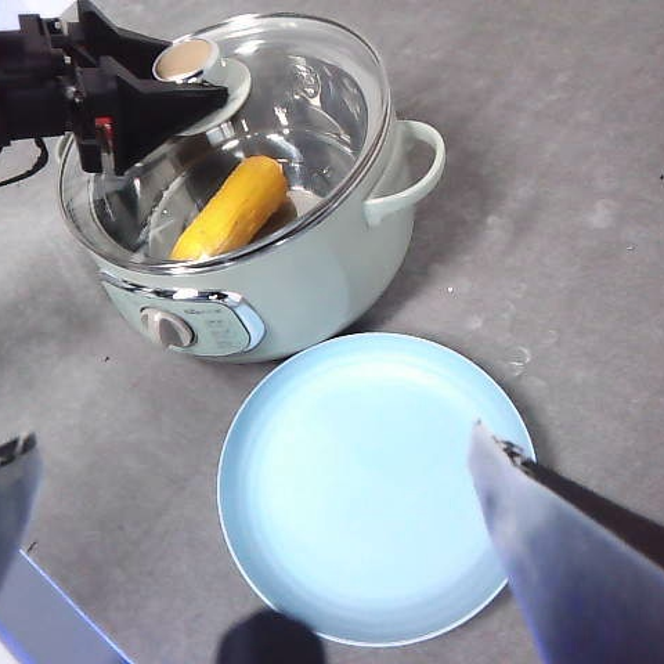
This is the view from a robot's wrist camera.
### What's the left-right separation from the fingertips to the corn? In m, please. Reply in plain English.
0.006 m left to line up with the corn.

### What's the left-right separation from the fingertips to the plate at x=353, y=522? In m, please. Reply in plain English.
0.060 m right to line up with the plate.

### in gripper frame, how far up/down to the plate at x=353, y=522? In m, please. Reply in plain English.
The TCP, moving up or down in the tool frame to center on the plate at x=353, y=522, needs to go 0.188 m down.

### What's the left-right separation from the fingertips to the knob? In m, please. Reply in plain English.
0.065 m left to line up with the knob.

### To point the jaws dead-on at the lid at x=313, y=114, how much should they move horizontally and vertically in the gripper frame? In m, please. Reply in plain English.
To center the lid at x=313, y=114 on the tool axis, the gripper moves 0.042 m right and 0.053 m up.

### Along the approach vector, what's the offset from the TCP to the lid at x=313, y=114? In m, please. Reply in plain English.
Roughly 0.407 m ahead of the tips.

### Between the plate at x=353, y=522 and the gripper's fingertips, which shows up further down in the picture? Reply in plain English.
In the picture, the plate at x=353, y=522 appears further down.

